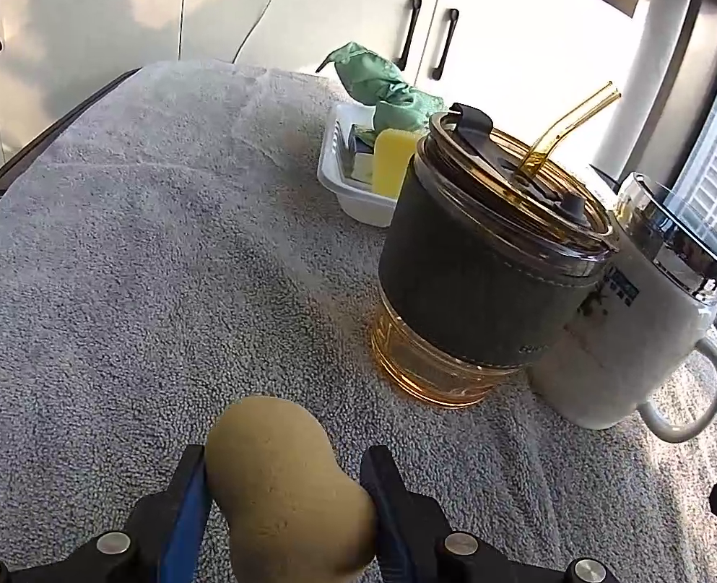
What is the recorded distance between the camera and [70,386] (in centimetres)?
15.6

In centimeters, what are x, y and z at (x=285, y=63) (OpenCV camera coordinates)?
(-10.2, -36.8, 64.4)

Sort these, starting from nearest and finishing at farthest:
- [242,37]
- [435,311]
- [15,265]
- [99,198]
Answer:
[435,311], [15,265], [99,198], [242,37]

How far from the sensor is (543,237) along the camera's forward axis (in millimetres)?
135

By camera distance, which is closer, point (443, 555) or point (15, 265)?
point (443, 555)

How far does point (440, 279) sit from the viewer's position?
15.7 centimetres

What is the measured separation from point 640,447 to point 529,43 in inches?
26.35

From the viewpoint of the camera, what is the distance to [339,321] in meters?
0.227

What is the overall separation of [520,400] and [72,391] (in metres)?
0.214

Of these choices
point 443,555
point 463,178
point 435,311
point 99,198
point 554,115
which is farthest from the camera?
point 554,115

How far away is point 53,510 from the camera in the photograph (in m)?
0.117

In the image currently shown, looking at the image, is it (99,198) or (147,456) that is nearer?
(147,456)

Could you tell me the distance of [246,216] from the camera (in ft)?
0.898

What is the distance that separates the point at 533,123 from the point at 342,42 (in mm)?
364

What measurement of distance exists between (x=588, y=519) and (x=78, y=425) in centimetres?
23.5

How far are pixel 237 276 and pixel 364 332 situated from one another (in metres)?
0.074

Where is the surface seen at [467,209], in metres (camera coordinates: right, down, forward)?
(0.036, -0.027, 0.141)

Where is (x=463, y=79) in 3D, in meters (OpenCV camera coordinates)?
(0.187, -0.357, 0.677)

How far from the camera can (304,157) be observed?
0.361 meters

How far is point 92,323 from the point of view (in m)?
0.184

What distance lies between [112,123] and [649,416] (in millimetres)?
472

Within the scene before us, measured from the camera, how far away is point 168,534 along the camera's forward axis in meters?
0.068

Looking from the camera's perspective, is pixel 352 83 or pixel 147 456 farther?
pixel 352 83
